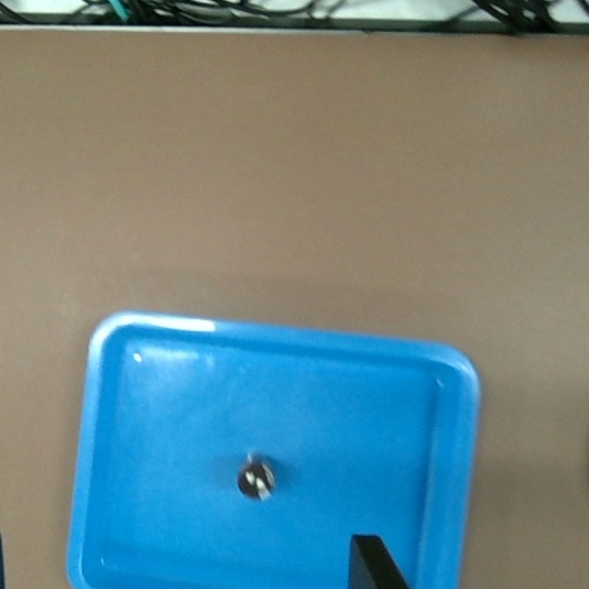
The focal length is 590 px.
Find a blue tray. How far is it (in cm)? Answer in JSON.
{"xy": [357, 421], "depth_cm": 52.3}
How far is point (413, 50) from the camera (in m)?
0.523
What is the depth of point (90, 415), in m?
0.527
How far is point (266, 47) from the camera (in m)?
0.536
